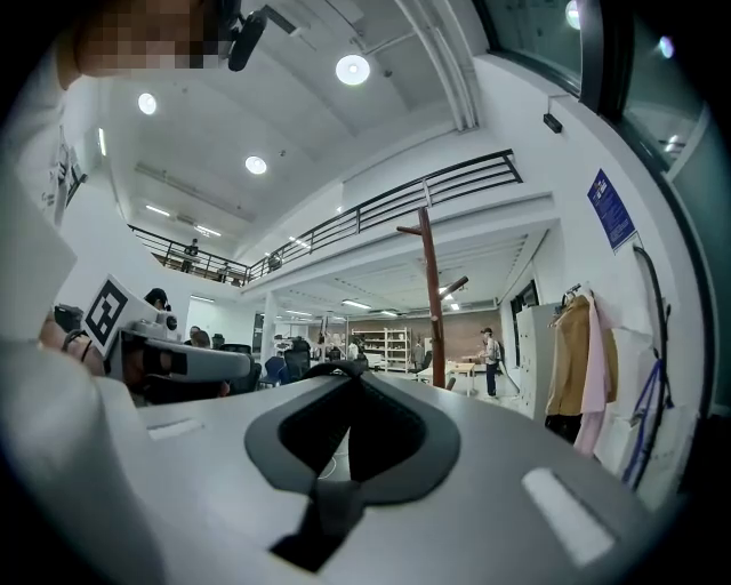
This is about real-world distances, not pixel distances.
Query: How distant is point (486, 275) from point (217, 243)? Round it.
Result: 8.7 metres
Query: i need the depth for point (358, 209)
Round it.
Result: 3.2 metres
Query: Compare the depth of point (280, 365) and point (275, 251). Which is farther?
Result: point (275, 251)
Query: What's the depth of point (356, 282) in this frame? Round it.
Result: 4.0 metres
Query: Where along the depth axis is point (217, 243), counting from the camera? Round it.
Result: 5.3 metres
